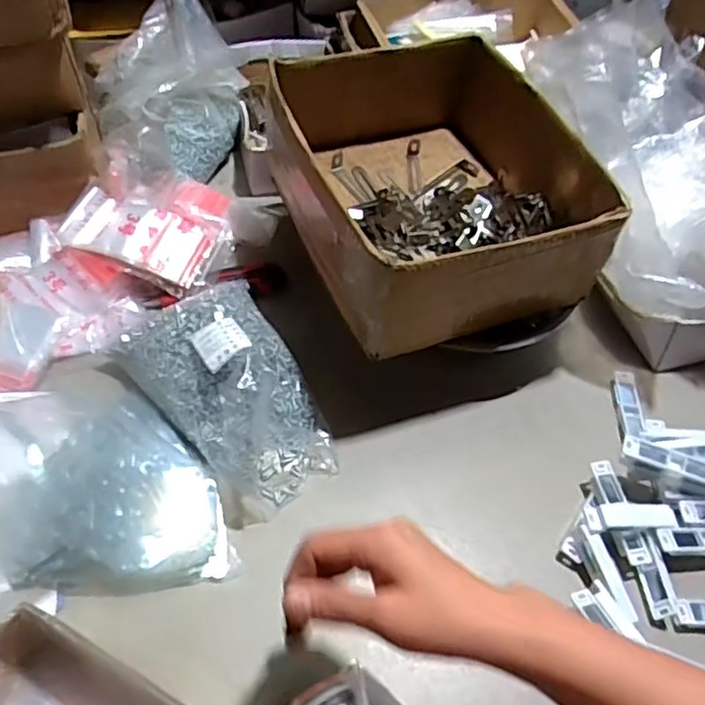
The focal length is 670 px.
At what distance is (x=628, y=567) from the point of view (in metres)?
0.572

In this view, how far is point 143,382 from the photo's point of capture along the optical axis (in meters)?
0.619

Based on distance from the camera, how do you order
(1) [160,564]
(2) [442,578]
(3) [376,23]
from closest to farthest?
(2) [442,578]
(1) [160,564]
(3) [376,23]

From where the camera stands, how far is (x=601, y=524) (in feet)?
1.839

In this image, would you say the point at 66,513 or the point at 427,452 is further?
the point at 427,452

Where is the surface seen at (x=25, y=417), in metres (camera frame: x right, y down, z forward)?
(-0.296, 0.059, 0.605)

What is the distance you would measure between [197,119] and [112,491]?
1.544 feet

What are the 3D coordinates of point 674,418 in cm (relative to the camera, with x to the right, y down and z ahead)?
(33.3, 6.8, 69.4)

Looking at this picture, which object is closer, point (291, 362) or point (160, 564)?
point (160, 564)

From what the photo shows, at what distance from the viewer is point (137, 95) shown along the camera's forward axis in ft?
2.569

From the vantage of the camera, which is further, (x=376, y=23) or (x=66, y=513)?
(x=376, y=23)

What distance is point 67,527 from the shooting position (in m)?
0.537

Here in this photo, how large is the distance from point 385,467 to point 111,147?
50.0cm

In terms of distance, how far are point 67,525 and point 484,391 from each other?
0.405 metres

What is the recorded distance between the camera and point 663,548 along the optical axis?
56.9 centimetres

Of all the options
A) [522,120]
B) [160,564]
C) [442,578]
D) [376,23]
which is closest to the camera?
[442,578]

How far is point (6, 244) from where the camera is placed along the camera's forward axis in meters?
0.727

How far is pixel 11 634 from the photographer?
1.523ft

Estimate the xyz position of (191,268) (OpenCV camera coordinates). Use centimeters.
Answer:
(-17.0, -8.9, 70.7)

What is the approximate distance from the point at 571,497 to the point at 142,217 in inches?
20.26

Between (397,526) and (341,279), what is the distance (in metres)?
0.274

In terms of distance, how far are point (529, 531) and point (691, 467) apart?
0.153m

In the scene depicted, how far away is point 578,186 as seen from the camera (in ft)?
2.091
